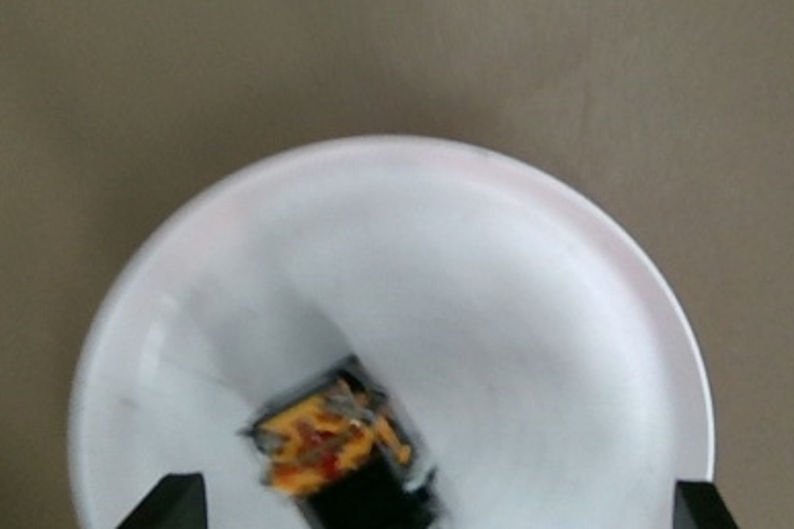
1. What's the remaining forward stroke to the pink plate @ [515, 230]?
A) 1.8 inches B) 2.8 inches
B
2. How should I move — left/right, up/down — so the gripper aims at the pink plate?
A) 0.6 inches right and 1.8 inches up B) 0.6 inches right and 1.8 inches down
A
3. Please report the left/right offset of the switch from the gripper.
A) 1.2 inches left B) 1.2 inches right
A
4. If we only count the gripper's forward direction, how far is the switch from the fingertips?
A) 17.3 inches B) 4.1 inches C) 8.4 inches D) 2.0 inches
D
